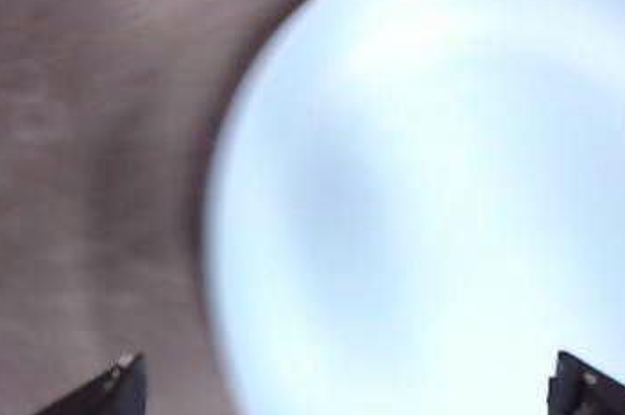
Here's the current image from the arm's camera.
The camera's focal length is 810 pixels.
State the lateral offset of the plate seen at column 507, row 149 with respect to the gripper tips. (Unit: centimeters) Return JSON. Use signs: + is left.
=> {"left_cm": -4.8}
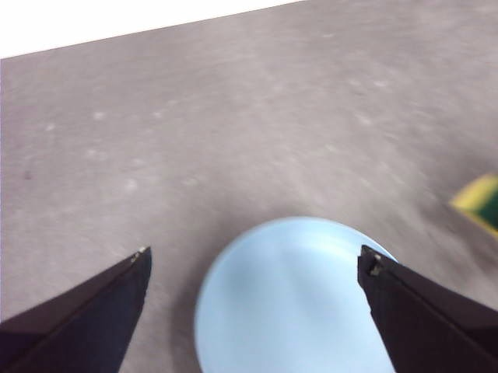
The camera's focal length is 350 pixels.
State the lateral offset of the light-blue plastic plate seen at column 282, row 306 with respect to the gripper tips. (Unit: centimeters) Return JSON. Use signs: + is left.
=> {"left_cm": -2.6}
